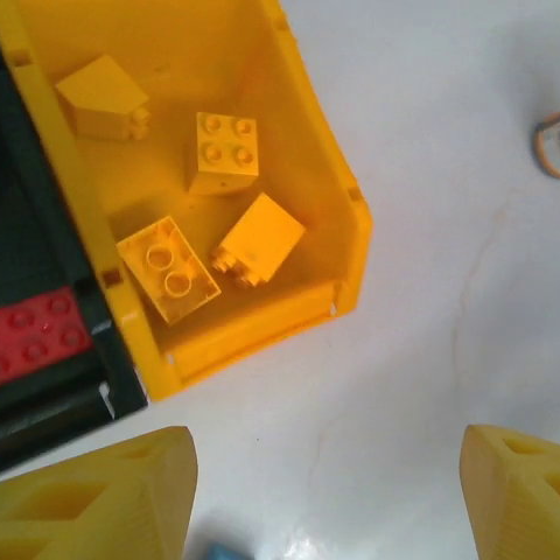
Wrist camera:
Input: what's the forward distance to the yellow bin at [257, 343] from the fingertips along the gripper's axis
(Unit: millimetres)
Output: Roughly 129 mm.
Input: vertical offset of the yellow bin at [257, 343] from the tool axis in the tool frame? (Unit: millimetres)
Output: You'd move 60 mm down.
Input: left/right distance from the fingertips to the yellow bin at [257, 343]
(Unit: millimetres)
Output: I'd say 35 mm to the left.
